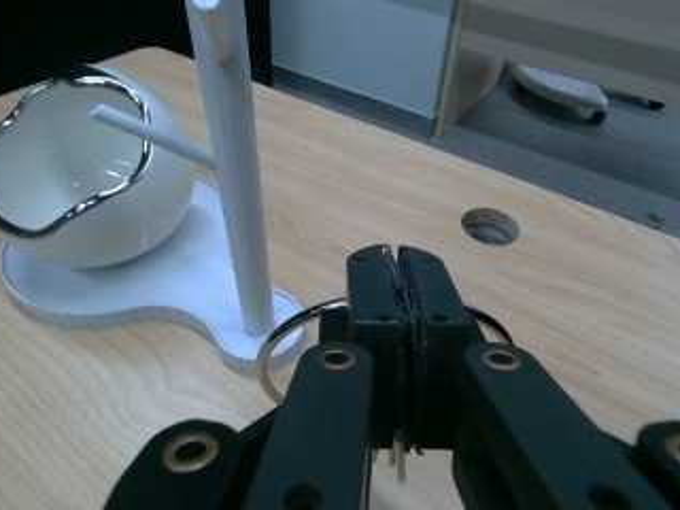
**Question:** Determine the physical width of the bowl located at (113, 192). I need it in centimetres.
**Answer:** 12.4

